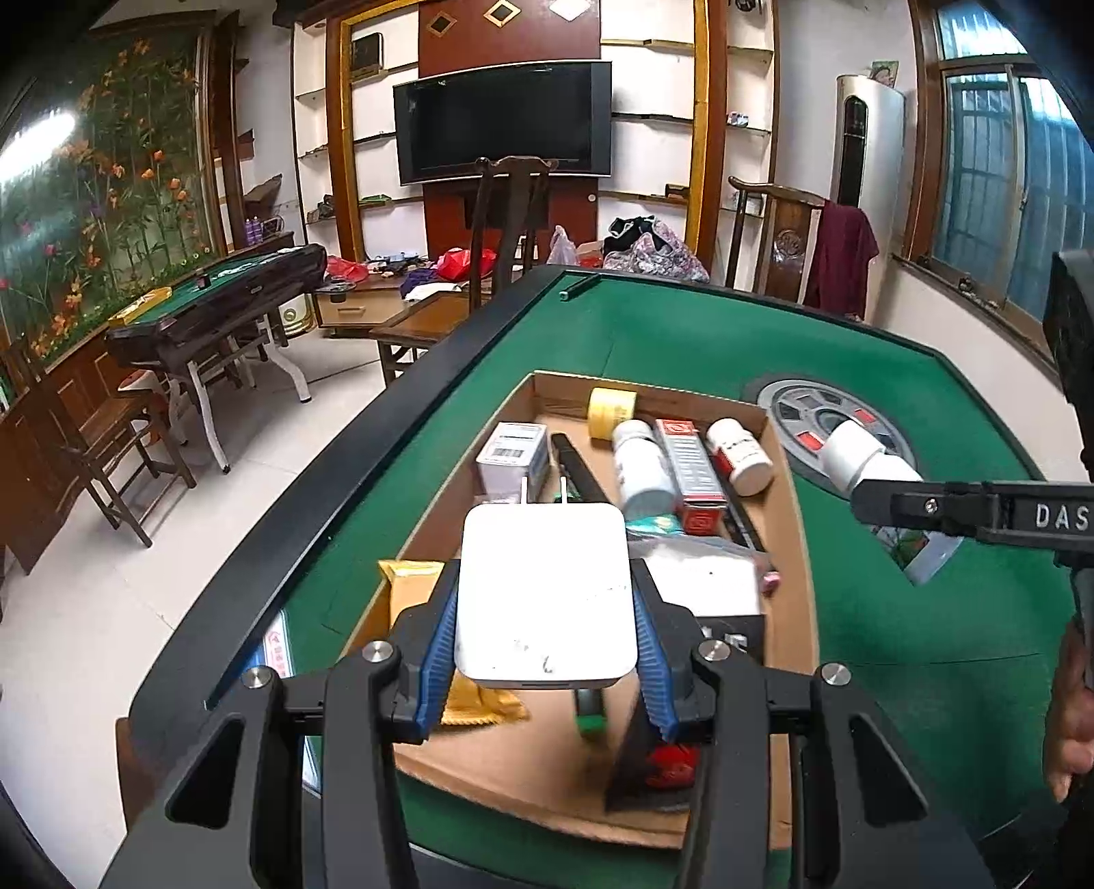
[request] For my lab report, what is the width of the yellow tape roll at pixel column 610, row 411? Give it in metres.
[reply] 0.032 m
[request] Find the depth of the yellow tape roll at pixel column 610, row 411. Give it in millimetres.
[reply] 301 mm
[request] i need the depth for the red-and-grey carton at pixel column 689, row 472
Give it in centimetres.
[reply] 25.4 cm
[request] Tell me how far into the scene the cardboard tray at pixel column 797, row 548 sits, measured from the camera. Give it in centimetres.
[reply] 20.3 cm
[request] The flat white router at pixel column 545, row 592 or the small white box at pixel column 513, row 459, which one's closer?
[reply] the flat white router
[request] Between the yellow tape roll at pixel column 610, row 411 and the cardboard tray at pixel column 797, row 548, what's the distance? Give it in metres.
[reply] 0.161 m
